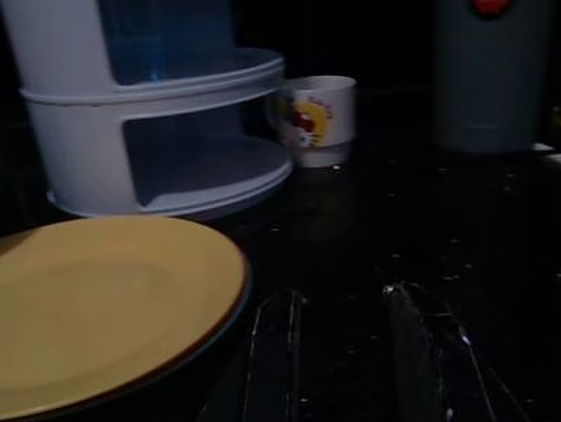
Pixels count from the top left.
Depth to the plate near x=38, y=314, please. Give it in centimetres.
Maybe 34.5 cm.
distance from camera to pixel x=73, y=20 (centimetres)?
Approximately 41.9 cm.
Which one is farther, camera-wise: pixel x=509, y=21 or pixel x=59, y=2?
Pixel x=509, y=21, I'd say.
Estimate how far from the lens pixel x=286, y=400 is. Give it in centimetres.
Looks like 7.4 cm.
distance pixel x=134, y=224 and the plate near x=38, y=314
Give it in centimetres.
Straight line: 10.7 cm.
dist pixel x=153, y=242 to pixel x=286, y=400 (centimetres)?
About 34.9 cm, straight-line.
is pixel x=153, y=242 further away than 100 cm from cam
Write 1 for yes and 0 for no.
0
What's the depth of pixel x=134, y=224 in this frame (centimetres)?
About 43.2 cm from the camera.
